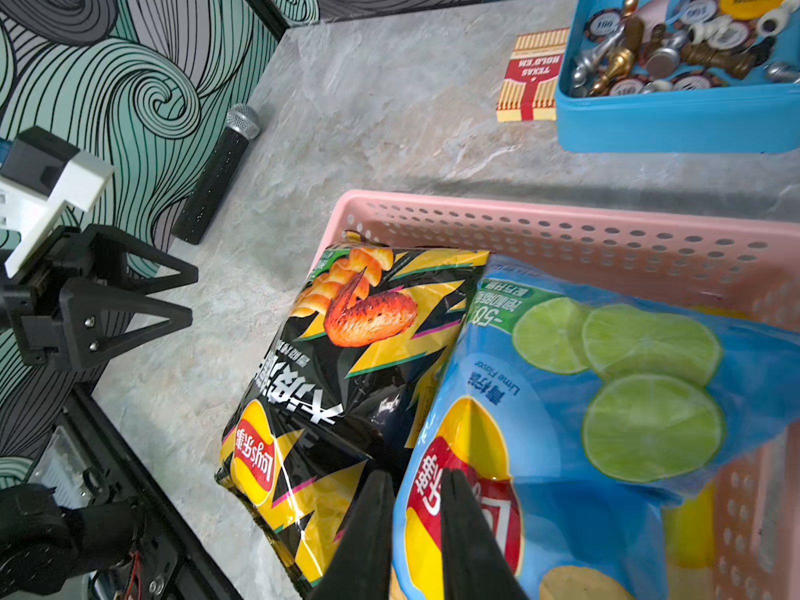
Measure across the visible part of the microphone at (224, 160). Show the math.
Physical size ≈ 23.1 cm
Endpoints: (186, 241), (251, 107)
Size in the image = sqrt((251 - 186)^2 + (241 - 107)^2) = 149 px
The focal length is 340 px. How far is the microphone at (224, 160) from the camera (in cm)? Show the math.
Depth = focal length * physical size / size in the image = 340 * 23.1 / 149 = 52.7 cm
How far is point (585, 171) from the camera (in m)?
0.31
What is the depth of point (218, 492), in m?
0.39
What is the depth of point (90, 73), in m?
0.50
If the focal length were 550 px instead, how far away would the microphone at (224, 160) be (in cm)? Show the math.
Depth = focal length * physical size / size in the image = 550 * 23.1 / 149 = 85.3 cm
